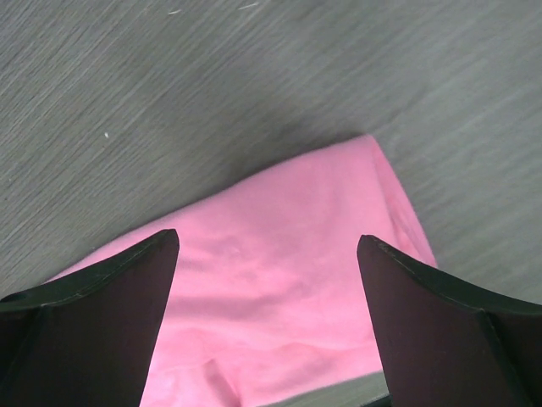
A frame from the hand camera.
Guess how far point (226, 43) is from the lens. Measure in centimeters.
Close to 21.0 cm.

